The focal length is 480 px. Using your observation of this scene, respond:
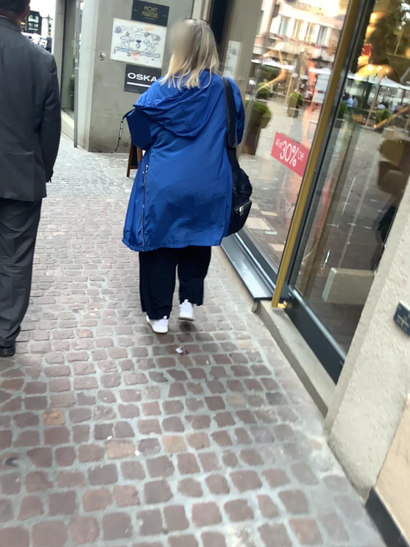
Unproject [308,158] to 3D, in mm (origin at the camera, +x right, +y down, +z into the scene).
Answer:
(568, -629, 2646)

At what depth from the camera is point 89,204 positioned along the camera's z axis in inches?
190

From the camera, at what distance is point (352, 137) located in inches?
104

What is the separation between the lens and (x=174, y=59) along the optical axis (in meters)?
2.18

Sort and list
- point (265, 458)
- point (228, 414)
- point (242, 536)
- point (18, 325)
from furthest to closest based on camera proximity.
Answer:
point (18, 325) → point (228, 414) → point (265, 458) → point (242, 536)

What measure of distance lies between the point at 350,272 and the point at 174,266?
4.06 feet

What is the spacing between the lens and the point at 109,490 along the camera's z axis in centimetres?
168

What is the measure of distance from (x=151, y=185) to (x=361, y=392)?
4.25 feet

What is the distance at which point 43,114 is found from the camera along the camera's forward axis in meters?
2.04

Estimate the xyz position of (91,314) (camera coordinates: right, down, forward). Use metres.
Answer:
(-0.67, 0.24, 2.85)

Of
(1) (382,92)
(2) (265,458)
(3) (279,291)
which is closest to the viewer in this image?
(2) (265,458)

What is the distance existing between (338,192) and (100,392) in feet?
5.58

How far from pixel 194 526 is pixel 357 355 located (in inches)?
33.6

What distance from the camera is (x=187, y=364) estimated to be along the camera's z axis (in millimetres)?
2485

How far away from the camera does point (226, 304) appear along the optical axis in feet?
10.5

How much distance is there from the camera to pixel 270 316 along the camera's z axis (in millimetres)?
2992

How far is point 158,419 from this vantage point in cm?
206

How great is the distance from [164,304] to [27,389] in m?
0.90

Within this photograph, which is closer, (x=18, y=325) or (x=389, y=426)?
(x=389, y=426)

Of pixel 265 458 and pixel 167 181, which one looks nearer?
pixel 265 458

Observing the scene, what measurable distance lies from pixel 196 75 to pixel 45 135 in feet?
2.36

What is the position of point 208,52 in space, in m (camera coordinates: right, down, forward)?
(0.01, -0.98, 2.14)

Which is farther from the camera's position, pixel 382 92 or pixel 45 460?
pixel 382 92
